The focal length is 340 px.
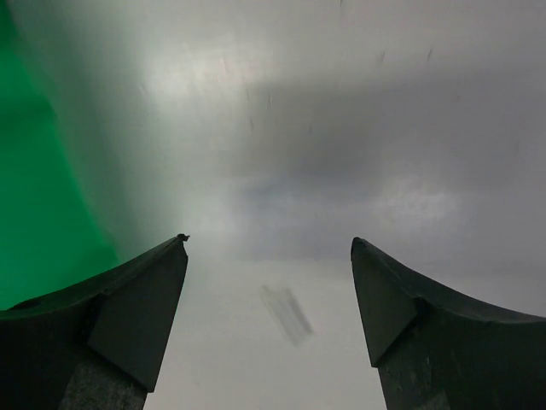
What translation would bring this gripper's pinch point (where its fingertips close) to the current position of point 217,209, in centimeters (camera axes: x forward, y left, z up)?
(3.7, 2.9, 1.5)

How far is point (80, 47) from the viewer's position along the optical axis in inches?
6.25

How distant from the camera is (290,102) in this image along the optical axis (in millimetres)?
156

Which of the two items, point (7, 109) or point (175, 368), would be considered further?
point (175, 368)

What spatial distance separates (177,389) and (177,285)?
0.172 metres

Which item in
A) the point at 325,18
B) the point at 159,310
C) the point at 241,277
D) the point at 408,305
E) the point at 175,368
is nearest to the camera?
the point at 408,305

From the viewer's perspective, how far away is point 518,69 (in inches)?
5.44

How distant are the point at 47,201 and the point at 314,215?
0.442 ft

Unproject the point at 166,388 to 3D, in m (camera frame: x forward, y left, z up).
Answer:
(0.262, 0.090, -0.146)

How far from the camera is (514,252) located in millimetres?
172

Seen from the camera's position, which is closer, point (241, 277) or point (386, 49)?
point (386, 49)

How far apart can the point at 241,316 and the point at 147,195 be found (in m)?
0.097

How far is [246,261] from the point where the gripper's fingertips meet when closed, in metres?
0.054

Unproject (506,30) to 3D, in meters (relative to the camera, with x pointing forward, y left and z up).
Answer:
(0.133, -0.091, 0.069)

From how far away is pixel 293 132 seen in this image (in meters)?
0.162

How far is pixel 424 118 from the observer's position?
0.151m

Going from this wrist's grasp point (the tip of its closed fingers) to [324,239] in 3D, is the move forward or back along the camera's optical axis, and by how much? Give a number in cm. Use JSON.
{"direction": "forward", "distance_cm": 3.6}

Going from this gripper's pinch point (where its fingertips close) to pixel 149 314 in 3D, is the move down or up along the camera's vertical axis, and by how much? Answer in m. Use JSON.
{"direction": "down", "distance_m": 0.017}

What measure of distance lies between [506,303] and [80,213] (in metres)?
0.244

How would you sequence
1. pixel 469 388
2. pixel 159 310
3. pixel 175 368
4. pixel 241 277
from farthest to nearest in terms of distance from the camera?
pixel 175 368, pixel 241 277, pixel 159 310, pixel 469 388

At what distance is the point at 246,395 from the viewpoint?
252mm

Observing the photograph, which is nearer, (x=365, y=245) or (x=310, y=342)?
(x=365, y=245)

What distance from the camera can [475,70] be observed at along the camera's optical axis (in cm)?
14.0

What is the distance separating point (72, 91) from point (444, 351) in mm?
192

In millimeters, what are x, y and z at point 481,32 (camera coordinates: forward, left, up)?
(134, -82, 69)

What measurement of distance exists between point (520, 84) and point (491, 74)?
13 mm

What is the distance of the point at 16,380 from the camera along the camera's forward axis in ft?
0.191
